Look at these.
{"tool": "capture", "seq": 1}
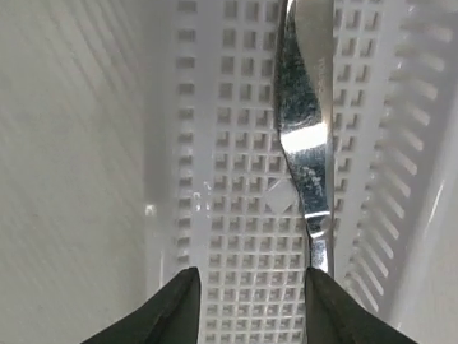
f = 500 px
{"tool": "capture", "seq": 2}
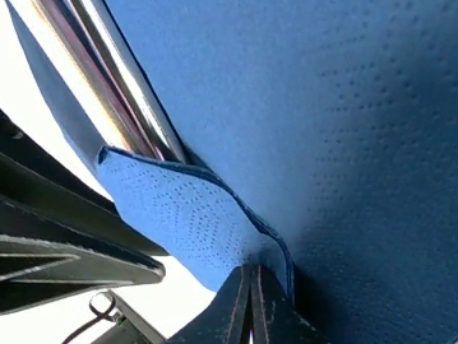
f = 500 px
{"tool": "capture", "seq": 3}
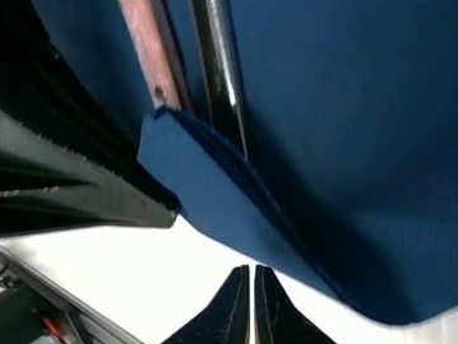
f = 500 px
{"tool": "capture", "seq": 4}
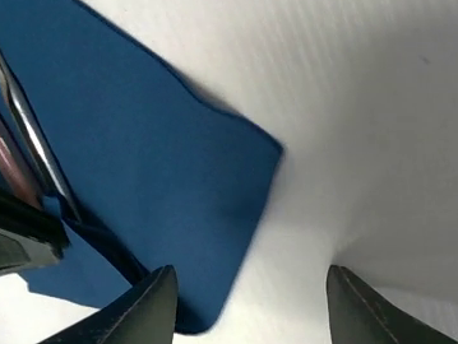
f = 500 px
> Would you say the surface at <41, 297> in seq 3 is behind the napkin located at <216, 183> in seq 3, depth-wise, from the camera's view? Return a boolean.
True
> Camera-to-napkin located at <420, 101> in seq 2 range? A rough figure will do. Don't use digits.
Eight centimetres
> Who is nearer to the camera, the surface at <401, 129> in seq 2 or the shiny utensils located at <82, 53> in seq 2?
The surface at <401, 129> in seq 2
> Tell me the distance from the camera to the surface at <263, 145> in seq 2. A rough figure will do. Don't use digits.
Thirteen centimetres
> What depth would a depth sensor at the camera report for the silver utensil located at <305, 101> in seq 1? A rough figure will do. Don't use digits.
Eighteen centimetres
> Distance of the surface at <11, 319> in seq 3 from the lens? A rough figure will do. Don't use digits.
Forty-seven centimetres
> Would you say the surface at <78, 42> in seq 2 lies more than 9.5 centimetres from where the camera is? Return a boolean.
True
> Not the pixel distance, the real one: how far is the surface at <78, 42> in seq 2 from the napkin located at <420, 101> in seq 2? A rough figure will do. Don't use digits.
Twelve centimetres
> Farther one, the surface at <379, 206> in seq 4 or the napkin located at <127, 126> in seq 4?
The napkin located at <127, 126> in seq 4
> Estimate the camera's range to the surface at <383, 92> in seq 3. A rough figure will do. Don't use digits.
Thirteen centimetres
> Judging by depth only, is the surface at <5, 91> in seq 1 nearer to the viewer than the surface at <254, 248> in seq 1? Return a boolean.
True
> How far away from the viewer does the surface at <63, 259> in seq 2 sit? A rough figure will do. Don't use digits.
Twenty centimetres
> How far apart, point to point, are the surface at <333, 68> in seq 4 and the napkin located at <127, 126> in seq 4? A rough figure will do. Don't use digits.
Nine centimetres
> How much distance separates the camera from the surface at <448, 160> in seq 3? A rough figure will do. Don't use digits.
Twelve centimetres
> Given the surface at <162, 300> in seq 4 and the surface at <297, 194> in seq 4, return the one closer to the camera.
The surface at <162, 300> in seq 4
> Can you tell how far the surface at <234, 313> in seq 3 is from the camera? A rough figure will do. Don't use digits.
Ten centimetres
